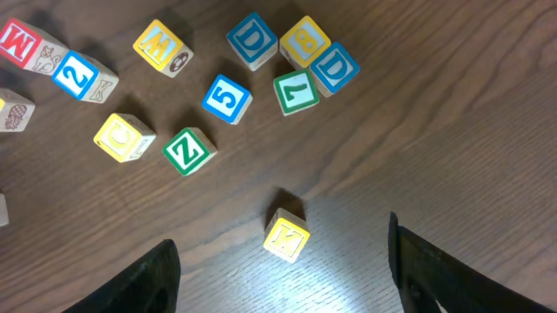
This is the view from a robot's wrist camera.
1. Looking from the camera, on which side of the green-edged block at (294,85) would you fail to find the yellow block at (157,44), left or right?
right
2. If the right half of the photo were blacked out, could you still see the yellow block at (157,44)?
yes
